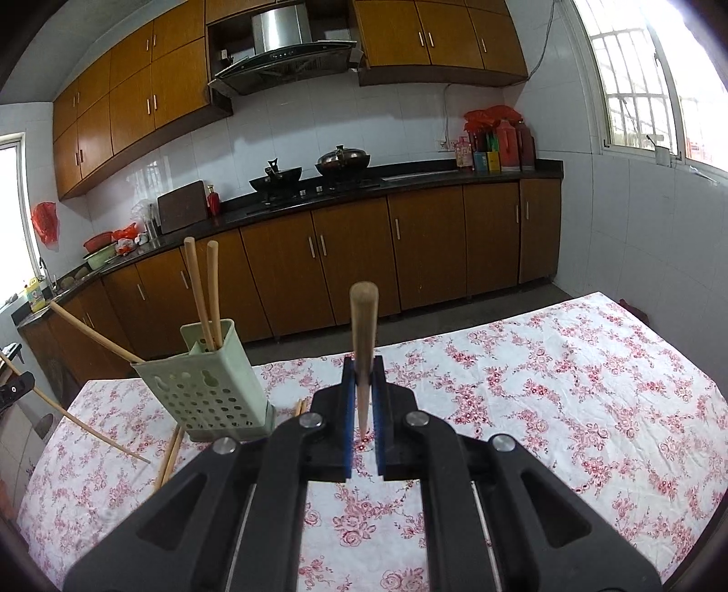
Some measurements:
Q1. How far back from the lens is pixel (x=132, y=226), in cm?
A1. Roughly 159.1 centimetres from the viewpoint.

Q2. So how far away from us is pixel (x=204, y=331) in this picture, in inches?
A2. 8.5 inches or so.

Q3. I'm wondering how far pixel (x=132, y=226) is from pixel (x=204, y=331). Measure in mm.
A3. It's about 2245 millimetres.

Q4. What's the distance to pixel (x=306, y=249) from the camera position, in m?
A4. It's about 1.384 metres away.

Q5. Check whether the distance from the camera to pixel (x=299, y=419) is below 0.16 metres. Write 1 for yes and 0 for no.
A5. 1

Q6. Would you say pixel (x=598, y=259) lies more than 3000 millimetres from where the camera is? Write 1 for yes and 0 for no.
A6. 0

